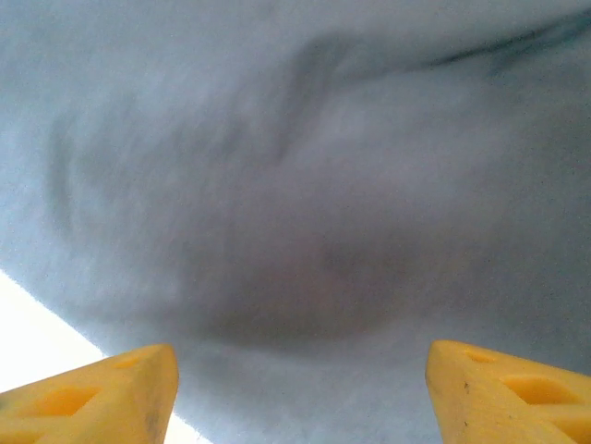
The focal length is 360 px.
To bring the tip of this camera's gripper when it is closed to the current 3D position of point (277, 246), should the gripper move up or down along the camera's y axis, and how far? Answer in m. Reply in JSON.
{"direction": "up", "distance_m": 0.026}

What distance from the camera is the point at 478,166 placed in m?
0.140

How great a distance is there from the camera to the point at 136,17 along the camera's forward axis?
132 millimetres

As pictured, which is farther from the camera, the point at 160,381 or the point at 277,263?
the point at 277,263

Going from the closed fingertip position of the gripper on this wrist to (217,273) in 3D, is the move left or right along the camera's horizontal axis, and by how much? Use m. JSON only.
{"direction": "left", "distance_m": 0.032}

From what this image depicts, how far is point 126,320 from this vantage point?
13.9 cm

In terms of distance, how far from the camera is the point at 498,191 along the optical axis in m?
0.141

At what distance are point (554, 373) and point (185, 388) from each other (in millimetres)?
124

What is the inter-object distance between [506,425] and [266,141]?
111mm

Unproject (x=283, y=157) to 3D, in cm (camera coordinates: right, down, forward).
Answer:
(-0.6, -2.4, 13.8)

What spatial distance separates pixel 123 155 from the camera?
13.5 centimetres

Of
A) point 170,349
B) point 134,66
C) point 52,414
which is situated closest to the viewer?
point 52,414

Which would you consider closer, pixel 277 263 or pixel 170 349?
pixel 170 349

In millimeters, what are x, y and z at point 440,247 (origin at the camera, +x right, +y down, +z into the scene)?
(56, 10, 142)

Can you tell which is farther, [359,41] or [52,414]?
[359,41]

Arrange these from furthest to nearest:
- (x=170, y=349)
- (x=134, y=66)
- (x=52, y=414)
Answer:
(x=134, y=66) → (x=170, y=349) → (x=52, y=414)

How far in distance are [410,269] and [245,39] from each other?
0.355ft

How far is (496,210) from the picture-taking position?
5.57 inches

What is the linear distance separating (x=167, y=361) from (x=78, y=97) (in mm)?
105

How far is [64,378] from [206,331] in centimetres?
7.0

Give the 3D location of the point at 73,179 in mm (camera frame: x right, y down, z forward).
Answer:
(-85, -16, 135)

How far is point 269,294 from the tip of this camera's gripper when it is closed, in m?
0.049

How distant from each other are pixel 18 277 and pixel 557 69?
0.727 ft

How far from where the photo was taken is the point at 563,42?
0.451 ft

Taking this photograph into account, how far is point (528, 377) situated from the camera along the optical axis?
0.233 feet

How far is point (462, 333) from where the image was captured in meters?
0.144

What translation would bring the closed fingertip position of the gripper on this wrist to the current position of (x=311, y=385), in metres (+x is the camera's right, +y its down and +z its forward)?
(0.004, 0.030, 0.050)
